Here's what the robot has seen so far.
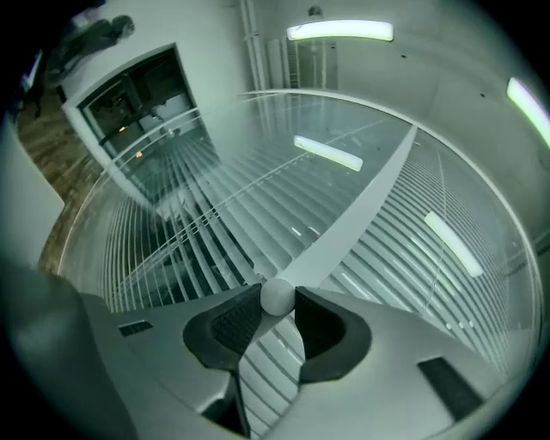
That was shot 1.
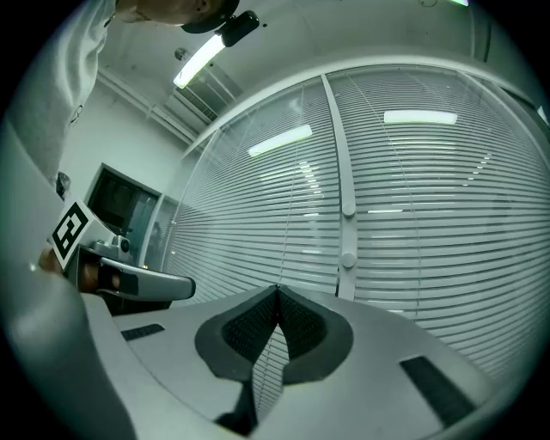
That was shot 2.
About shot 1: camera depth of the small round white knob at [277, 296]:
10 cm
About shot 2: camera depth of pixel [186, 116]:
169 cm
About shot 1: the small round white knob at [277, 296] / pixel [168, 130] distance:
126 cm
